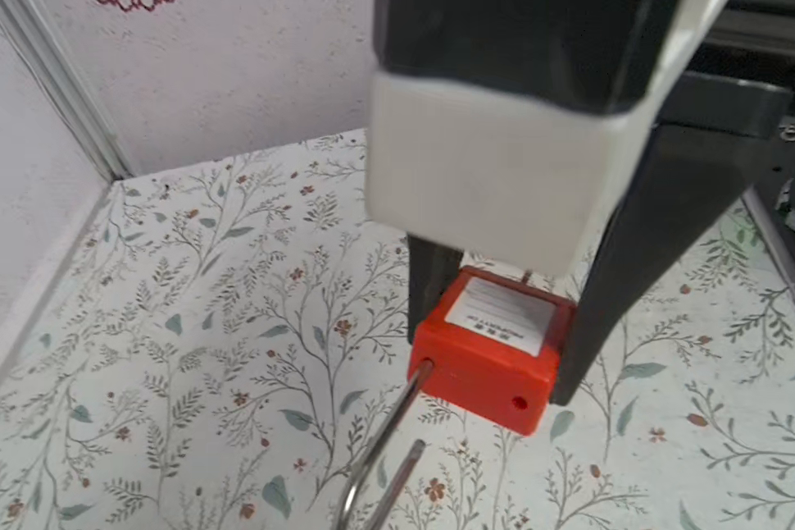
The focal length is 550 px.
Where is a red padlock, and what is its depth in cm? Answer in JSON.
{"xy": [493, 331], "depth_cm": 15.5}
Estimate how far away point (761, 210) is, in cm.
42.0
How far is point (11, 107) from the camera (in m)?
0.703
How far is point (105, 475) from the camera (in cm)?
46.9
